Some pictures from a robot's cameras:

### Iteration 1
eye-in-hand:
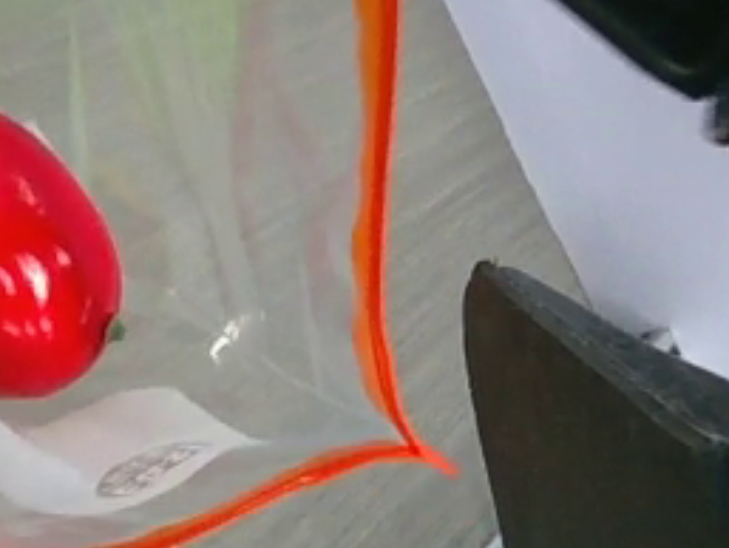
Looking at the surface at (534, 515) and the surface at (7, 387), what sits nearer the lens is the surface at (534, 515).

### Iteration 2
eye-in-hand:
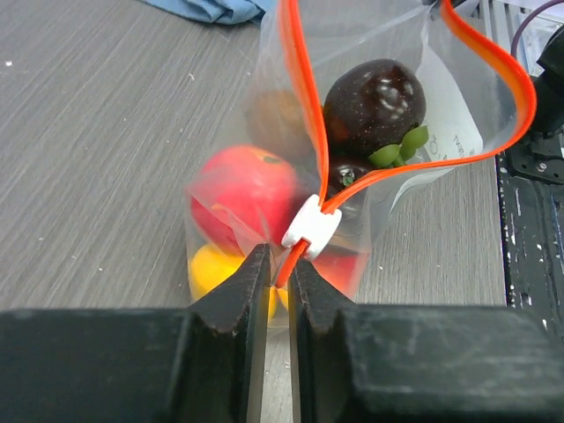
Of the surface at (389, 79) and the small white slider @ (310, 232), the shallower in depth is the small white slider @ (310, 232).
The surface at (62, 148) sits 35.6 cm from the camera.
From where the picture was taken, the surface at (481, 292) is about 33.8 cm away.
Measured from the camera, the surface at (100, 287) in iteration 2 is 29.4 cm away.
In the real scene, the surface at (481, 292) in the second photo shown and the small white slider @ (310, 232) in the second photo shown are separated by 27.4 cm, point to point.
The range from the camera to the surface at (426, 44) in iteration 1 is 64.6 cm.
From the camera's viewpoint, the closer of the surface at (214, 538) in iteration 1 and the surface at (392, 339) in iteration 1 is the surface at (214, 538) in iteration 1.
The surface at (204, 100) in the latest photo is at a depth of 41.4 cm.
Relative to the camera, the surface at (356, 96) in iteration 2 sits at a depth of 21.0 cm.
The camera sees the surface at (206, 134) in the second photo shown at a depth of 38.9 cm.
